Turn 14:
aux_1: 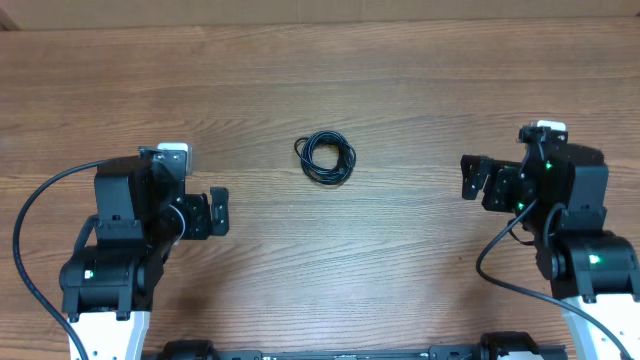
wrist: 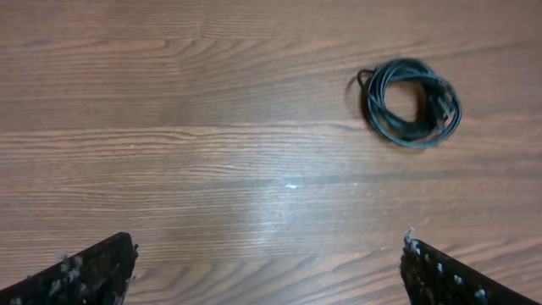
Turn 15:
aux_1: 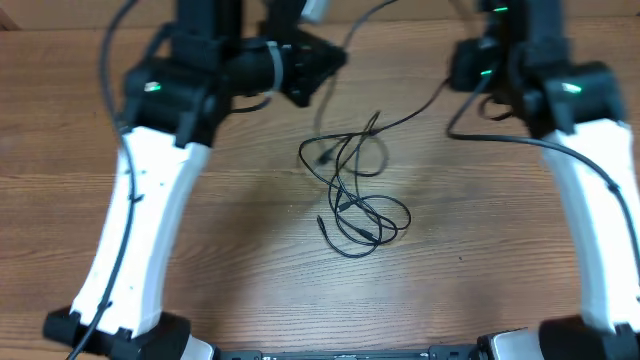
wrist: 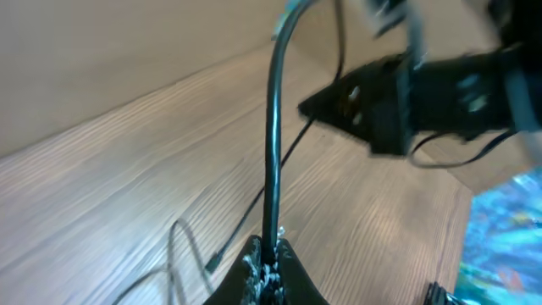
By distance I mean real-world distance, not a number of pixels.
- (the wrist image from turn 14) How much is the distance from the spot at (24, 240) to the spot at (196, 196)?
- 18.3 centimetres
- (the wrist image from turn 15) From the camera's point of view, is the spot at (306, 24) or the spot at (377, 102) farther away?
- the spot at (306, 24)
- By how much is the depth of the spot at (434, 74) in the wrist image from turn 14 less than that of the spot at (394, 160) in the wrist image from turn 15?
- 44.8 centimetres
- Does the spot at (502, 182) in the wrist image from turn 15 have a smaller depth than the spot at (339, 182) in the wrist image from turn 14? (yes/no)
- no
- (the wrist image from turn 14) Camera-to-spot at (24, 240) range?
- 29.0 centimetres
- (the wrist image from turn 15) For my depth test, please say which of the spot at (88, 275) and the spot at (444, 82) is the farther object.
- the spot at (88, 275)
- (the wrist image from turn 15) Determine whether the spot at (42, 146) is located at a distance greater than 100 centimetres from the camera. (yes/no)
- no
